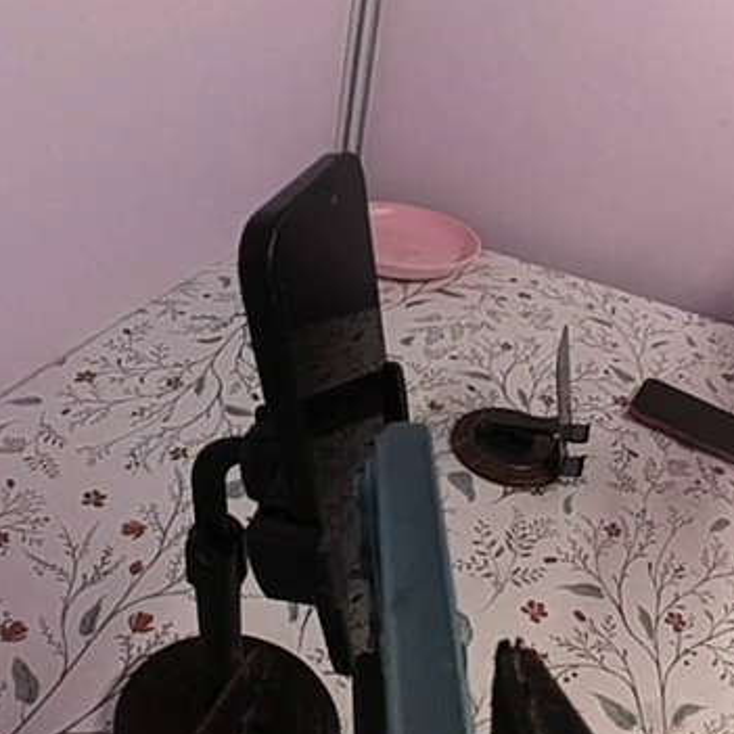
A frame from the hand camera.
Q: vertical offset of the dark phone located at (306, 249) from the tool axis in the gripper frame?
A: 3.3 cm up.
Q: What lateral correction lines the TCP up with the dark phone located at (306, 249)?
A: 1.9 cm to the left.
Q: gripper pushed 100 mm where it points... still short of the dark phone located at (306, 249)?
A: No.
